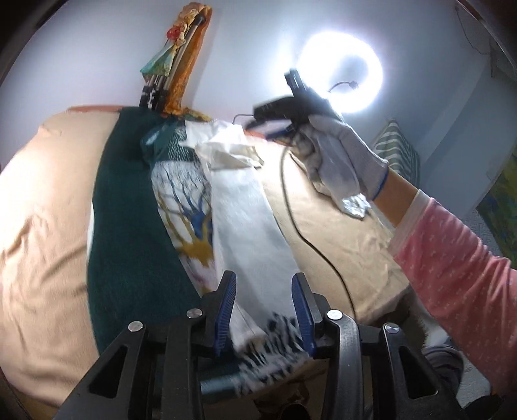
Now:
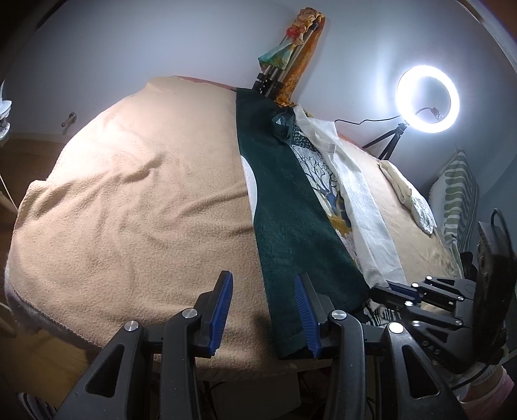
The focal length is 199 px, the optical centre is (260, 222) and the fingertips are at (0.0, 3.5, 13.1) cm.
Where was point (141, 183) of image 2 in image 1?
[17, 253]
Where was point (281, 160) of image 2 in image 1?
[132, 191]
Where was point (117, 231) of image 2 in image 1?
[9, 303]
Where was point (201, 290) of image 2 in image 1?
[59, 350]
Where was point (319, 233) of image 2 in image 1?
[158, 273]
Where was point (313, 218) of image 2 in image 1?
[154, 256]
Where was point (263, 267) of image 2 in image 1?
[97, 325]
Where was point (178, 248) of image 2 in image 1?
[41, 312]
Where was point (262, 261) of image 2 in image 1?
[96, 318]
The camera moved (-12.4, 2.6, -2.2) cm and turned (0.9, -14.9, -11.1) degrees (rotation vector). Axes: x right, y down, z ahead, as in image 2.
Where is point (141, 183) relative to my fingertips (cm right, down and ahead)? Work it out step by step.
Match in image 1: (17, 253)
Lens distortion: too large to triangulate
Depth ≈ 17.2 cm
Right of the camera ≈ -12.1 cm
Down from the camera ≈ -3.9 cm
From the fingertips = (right, down, depth) - fingertips = (-12.1, -3.9, 17.2) - (0.0, 3.5, 13.1) = (-12.1, -7.4, 4.1) cm
Between the fingers? no
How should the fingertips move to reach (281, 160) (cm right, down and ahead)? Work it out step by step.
Match in image 1: (132, 191)
Lens distortion: too large to triangulate
Depth ≈ 27.9 cm
Right of the camera ≈ 3.1 cm
Down from the camera ≈ -9.0 cm
From the fingertips = (right, down, depth) - fingertips = (3.1, -9.0, 27.9) - (0.0, 3.5, 13.1) = (3.1, -12.5, 14.8) cm
Between the fingers? no
